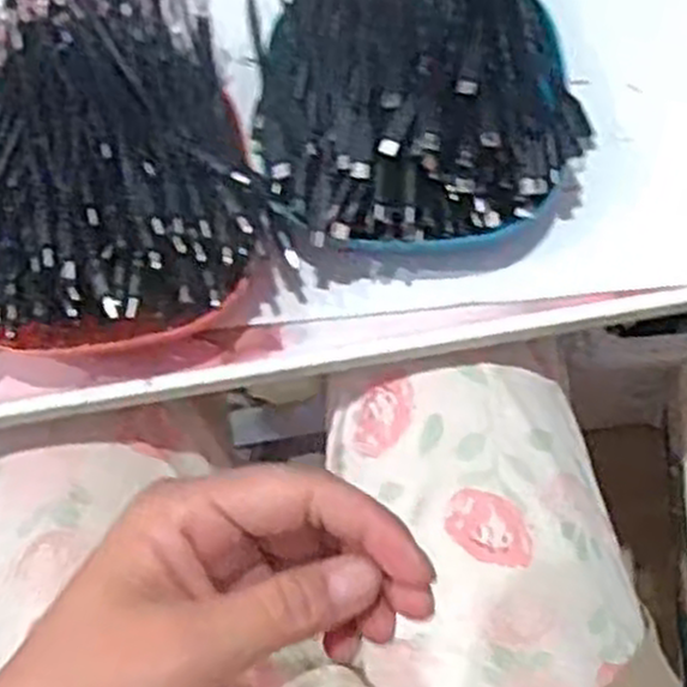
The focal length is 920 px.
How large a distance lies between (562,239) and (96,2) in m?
0.23

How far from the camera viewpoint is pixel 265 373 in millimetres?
425

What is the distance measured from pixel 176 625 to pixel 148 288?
18.4 cm

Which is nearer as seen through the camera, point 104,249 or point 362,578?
point 362,578

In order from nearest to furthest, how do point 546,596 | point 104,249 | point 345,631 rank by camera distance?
point 345,631, point 104,249, point 546,596

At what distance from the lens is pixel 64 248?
0.37 metres

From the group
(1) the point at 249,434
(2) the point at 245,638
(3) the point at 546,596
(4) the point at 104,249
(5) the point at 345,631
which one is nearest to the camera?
(2) the point at 245,638

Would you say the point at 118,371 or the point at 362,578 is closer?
the point at 362,578

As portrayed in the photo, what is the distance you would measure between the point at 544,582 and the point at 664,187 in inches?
7.80

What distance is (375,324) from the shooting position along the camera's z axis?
0.43 m

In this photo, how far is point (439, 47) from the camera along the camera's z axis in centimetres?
41.0

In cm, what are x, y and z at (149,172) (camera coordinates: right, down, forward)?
(-7.7, -6.8, 39.7)

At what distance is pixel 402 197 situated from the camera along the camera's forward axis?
38.9 centimetres

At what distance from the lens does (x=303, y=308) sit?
433 millimetres

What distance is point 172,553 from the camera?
258mm

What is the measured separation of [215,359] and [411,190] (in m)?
0.12

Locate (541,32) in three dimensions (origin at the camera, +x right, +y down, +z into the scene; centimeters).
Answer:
(9.1, -13.9, 42.9)

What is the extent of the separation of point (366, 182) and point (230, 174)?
5.4 centimetres

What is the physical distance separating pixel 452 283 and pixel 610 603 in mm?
177

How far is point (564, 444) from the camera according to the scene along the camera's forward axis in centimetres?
45.5

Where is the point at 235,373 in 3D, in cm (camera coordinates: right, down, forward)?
(-4.8, 1.5, 42.8)

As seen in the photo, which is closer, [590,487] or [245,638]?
[245,638]

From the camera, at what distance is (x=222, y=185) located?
0.39 meters
